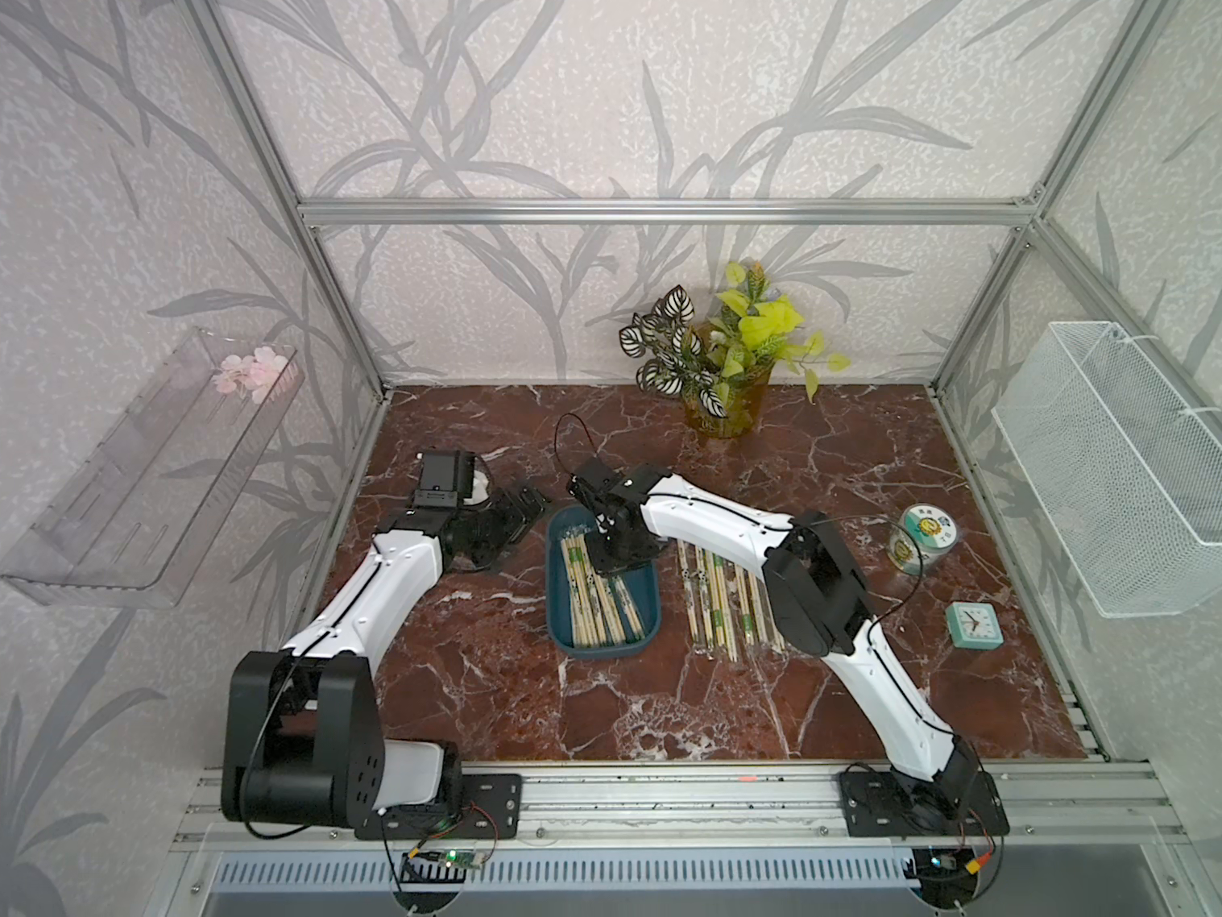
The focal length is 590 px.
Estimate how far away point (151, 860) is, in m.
0.699
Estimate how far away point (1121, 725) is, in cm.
83.1
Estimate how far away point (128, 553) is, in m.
0.621
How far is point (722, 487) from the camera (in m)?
1.071
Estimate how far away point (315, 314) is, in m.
1.053
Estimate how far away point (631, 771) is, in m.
0.787
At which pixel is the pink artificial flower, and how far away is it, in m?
(254, 376), 0.777 m
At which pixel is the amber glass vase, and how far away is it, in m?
(740, 399), 1.184 m
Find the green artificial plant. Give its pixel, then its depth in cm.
(748, 330), 97.9 cm
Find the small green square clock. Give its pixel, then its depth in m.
(970, 626), 0.882 m
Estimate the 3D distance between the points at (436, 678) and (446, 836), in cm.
20.0
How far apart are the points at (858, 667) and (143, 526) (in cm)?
81.7
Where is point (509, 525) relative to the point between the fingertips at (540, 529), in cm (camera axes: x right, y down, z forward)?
-2.5, -1.9, -9.6
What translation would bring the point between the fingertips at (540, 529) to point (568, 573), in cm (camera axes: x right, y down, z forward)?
3.4, 8.1, 6.8
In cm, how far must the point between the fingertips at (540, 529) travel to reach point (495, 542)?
11.8
